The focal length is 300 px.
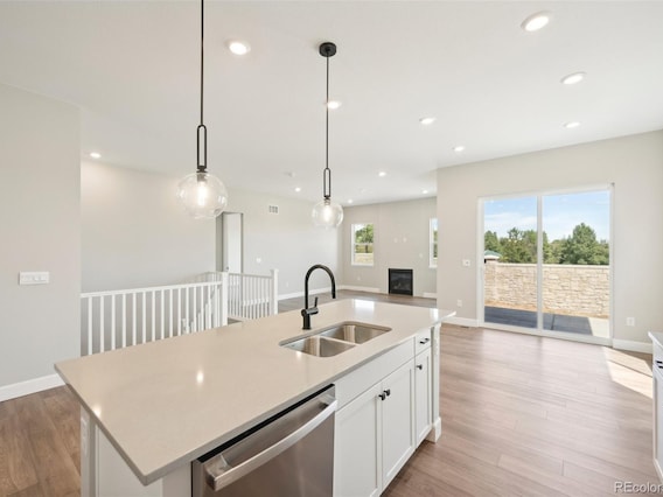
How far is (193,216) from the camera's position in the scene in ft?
5.82

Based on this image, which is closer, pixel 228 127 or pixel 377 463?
pixel 377 463

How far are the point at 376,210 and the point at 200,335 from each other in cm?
820

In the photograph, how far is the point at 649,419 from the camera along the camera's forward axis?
8.37 feet

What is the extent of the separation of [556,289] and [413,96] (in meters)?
3.79

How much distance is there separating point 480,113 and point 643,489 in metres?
3.20

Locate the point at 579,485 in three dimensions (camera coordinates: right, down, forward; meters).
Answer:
(1.43, 1.38, 1.85)

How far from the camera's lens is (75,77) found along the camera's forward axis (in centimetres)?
245

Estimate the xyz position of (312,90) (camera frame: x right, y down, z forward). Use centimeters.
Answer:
(-19, -144, 275)

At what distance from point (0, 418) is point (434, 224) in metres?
8.46

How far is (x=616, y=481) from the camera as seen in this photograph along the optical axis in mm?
1892

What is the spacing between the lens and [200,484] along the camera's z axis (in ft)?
2.54

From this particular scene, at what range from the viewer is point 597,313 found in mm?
4538

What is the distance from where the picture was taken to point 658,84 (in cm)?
286

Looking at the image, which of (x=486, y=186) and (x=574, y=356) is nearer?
(x=574, y=356)

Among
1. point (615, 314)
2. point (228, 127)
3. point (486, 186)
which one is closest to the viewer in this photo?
point (228, 127)

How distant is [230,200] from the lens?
266 inches

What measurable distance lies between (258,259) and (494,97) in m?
5.85

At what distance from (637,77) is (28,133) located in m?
5.42

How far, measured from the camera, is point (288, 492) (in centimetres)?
103

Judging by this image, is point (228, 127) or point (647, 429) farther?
point (228, 127)

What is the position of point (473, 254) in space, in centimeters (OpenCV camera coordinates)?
(237, 11, 527)

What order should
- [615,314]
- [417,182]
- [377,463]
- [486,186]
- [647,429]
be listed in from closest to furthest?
[377,463], [647,429], [615,314], [486,186], [417,182]
